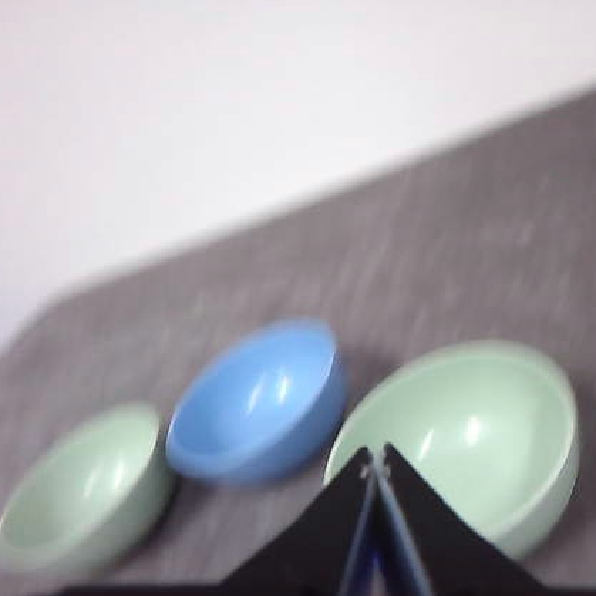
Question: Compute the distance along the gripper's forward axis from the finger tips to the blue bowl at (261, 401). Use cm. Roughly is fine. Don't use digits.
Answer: Thirty-four centimetres.

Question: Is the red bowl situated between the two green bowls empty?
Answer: The bowl is blue, and it appears empty.

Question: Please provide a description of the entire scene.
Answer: Three bowls, two pale green and one blue, rest in a row on a grey, fabric-like surface, with the blue one in the middle. The dark tips of a gripper extend into view from the bottom edge. The background beyond the surface is plain and whitish, and the view is tilted and somewhat blurry.

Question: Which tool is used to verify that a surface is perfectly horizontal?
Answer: A spirit level.

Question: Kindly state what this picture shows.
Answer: The picture shows a gripper positioned before two pale green bowls and a blue bowl on a grey surface.

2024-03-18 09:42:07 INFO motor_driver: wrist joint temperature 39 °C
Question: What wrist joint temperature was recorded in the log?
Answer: The recorded wrist joint temperature was 39 °C.

